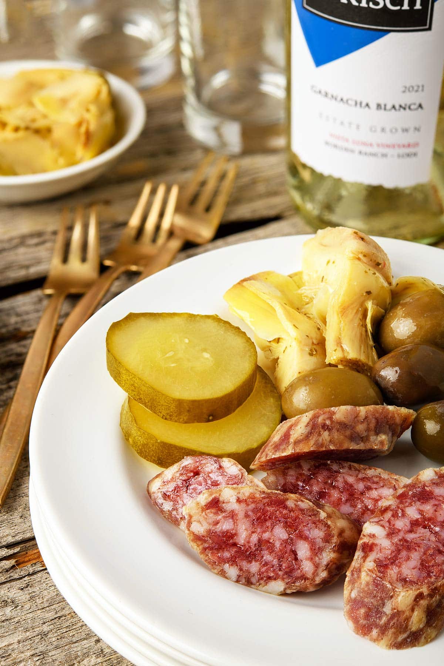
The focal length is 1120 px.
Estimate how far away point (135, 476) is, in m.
0.341
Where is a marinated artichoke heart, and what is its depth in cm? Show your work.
Pixel: (347, 292)
Edge pixels: (338, 227), (359, 371)
Size in the image = √((359 - 338)² + (371 - 227)²) = 146 px
Actual size ≈ 4.8 cm
Depth = focal length · actual size / size in the image = 1120 · 4.8 / 146 = 36.8 cm
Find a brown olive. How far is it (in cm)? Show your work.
Pixel: (329, 390)
Edge pixels: (282, 396), (377, 386)
Size in the image = √((377 - 282)² + (396 - 386)²) = 96 px
Actual size ≈ 2.9 cm
Depth = focal length · actual size / size in the image = 1120 · 2.9 / 96 = 33.8 cm
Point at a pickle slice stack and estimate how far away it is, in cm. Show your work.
Pixel: (190, 387)
Edge pixels: (108, 331), (266, 439)
Size in the image = √((266 - 108)² + (439 - 331)²) = 191 px
Actual size ≈ 5.9 cm
Depth = focal length · actual size / size in the image = 1120 · 5.9 / 191 = 34.6 cm
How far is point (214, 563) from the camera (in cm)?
30.6
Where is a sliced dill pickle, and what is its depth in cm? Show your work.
Pixel: (204, 436)
Edge pixels: (127, 441), (280, 418)
Size in the image = √((280 - 127)² + (441 - 418)²) = 155 px
Actual size ≈ 4.7 cm
Depth = focal length · actual size / size in the image = 1120 · 4.7 / 155 = 34.0 cm
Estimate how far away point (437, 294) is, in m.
0.363
